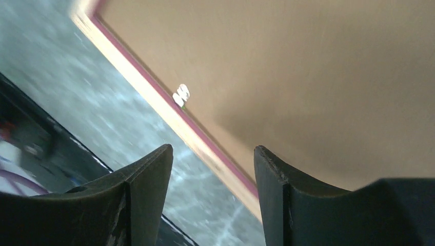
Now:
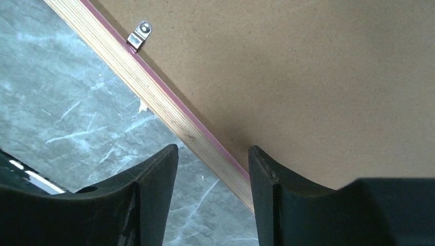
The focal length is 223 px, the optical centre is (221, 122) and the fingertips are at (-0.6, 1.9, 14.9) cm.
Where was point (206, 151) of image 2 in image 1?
[229, 179]
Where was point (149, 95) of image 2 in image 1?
[187, 136]
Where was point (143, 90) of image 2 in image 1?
[183, 133]
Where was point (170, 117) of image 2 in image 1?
[202, 153]
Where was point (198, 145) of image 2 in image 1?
[224, 173]
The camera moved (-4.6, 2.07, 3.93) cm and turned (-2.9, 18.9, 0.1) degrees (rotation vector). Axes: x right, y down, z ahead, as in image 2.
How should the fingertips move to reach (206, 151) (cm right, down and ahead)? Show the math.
Same point in image 1: (229, 179)
Lens distortion: small
With the camera's turn undone = (229, 179) rotated by (2.9, -18.9, -0.1) degrees = (154, 169)
Disparity in x = 154 - 206 = -52 px
Pixels from centre = 154 - 221 = -67 px
Depth = (focal length * move right - pixels from centre * move ahead) / disparity = (223 * (-4.6) - (-67) * 3.93) / (-52) = (-1025.8 - (-263.31)) / (-52) = -762.49 / (-52) = 14.7 cm
Right of the camera = (x - centre x) * depth / focal length = (206 - 221) * 14.7 / 223 = -1.0 cm
Down from the camera = (y - centre y) * depth / focal length = (151 - 122) * 14.7 / 223 = 1.9 cm
Offset = (right, down, depth) - fingertips = (-1.0, 1.9, 14.7) - (-0.6, 1.9, 14.9) = (-0.4, 0.0, -0.2) cm
If I closed now, would that point be between the fingertips? yes
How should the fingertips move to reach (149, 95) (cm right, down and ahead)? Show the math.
Same point in image 1: (187, 136)
Lens distortion: small
With the camera's turn undone = (187, 136) rotated by (2.9, -18.9, -0.1) degrees = (105, 126)
Disparity in x = 105 - 149 = -44 px
Pixels from centre = 105 - 221 = -116 px
Depth = (focal length * move right - pixels from centre * move ahead) / disparity = (223 * (-4.6) - (-116) * 3.93) / (-44) = (-1025.8 - (-455.88)) / (-44) = -569.92 / (-44) = 13.0 cm
Right of the camera = (x - centre x) * depth / focal length = (149 - 221) * 13.0 / 223 = -4.2 cm
Down from the camera = (y - centre y) * depth / focal length = (95 - 122) * 13.0 / 223 = -1.6 cm
Offset = (right, down, depth) - fingertips = (-4.2, -1.6, 13.0) - (-0.6, 1.9, 14.9) = (-3.6, -3.5, -1.9) cm
If I closed now, would that point be between the fingertips? no
